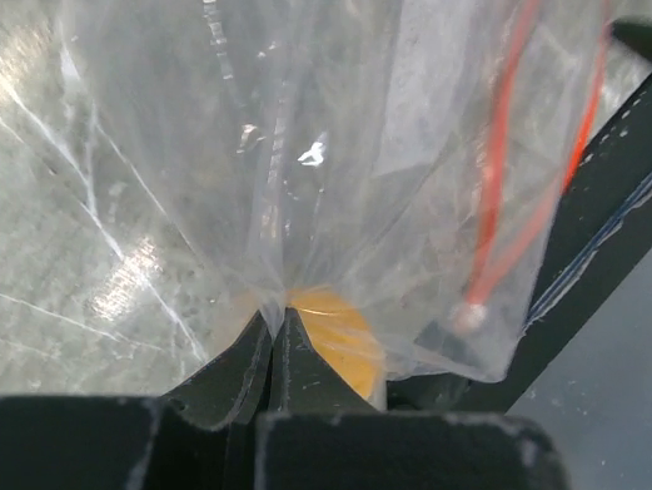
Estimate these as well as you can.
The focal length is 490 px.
Input: What depth would a depth sensor at the camera report for the point at <244, 346>? Answer in m. Answer in JSON.
Output: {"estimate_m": 0.106}
Input: farther from camera: the point at <96, 360> or the point at <436, 332>? Answer in JSON.
Output: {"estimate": "point at <436, 332>"}
Input: How far off is the point at <479, 286> from whoever took this picture? Answer in m. Answer in JSON.
Output: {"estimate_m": 0.355}
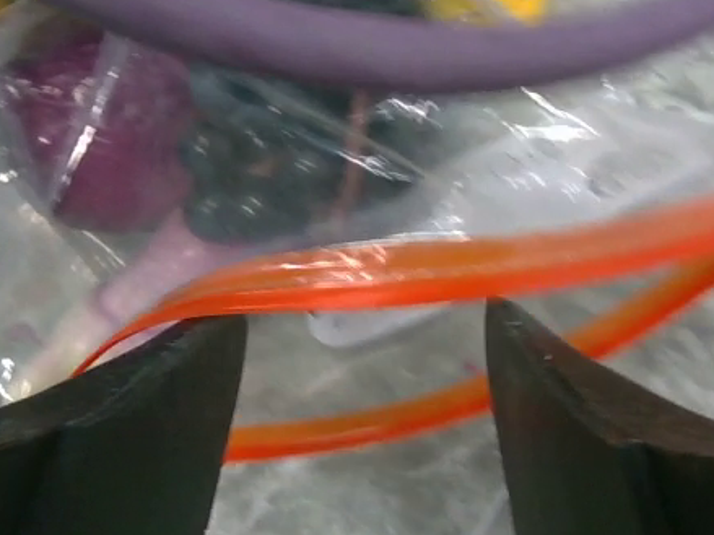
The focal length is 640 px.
Input: What depth would a depth sensor at the camera report for the point at <383, 399>? Answer in m. Answer in JSON.
Output: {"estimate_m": 0.236}
Input: farther from camera: the point at <630, 78> or the point at <192, 480>? Answer in JSON.
Output: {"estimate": "point at <630, 78>"}
Input: How far off is the point at <56, 226> from whoever took this picture? Answer in m. Answer in JSON.
Output: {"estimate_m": 0.242}
